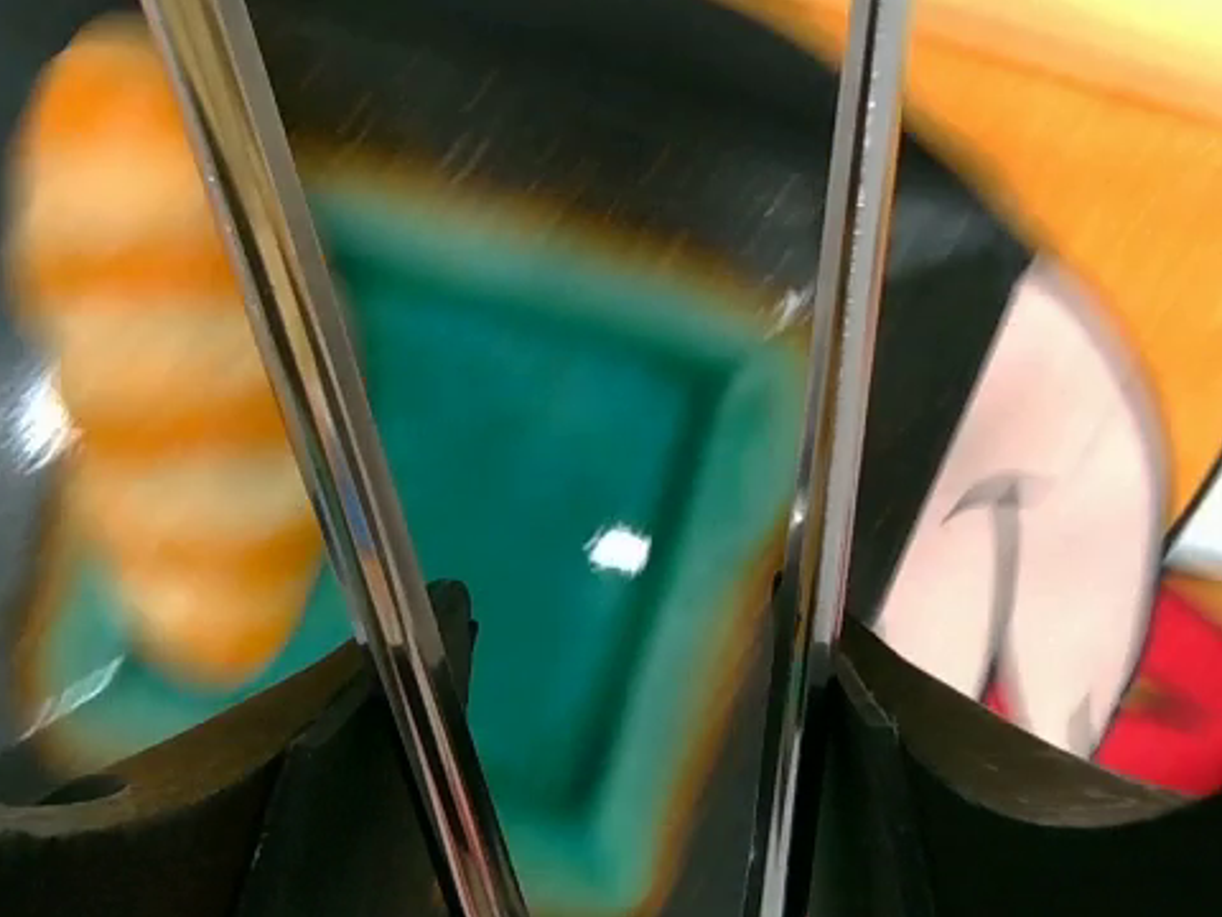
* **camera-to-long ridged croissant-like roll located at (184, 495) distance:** 7 inches
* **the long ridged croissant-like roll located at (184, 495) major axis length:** 5 inches
